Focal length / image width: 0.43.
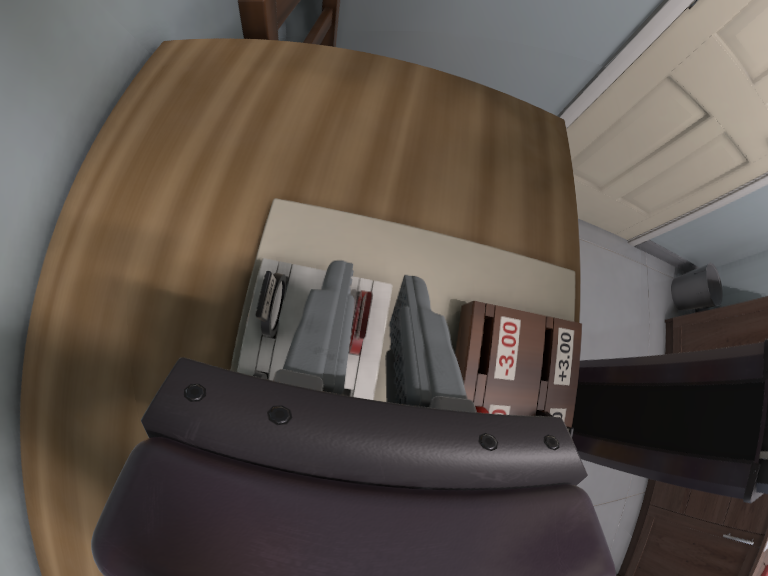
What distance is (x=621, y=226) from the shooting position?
49.14 inches

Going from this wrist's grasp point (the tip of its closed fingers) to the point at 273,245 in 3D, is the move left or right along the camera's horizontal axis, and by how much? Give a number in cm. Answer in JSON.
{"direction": "left", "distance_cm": 7.2}

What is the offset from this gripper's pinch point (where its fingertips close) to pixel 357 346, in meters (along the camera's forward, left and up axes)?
(0.025, 0.009, -0.029)

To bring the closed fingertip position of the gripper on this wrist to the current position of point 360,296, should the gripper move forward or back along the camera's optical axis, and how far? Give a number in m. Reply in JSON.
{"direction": "forward", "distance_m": 0.037}

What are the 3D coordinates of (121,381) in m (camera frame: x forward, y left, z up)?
(0.184, 0.197, -0.070)

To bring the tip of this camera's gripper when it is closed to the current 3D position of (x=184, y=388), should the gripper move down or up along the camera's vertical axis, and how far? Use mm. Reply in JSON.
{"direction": "down", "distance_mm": 17}

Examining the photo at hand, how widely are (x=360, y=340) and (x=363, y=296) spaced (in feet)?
0.085

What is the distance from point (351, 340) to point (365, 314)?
4.7 centimetres

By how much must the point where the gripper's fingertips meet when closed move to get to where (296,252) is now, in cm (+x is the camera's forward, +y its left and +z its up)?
(6.7, 5.5, 2.7)

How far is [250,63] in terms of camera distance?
0.259 metres

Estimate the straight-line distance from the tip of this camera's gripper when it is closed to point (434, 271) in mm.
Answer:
92

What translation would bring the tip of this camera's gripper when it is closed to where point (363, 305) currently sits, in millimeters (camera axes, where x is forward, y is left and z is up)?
(11, 5, -6)

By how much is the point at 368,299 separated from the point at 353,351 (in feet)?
0.126

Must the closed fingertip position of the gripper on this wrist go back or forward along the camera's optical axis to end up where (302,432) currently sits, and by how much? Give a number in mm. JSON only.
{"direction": "back", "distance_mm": 98}

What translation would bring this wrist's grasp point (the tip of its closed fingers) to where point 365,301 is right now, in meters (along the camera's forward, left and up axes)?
(0.008, 0.004, -0.004)

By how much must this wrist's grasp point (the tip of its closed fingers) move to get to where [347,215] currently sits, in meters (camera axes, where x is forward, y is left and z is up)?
(0.079, 0.021, 0.055)

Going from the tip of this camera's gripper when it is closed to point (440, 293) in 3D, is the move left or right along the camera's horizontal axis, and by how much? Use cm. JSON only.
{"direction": "right", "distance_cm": 4.6}

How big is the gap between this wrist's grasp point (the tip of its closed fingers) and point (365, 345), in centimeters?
5.4

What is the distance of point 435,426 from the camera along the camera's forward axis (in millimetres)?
64

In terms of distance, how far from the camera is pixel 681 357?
41.7cm
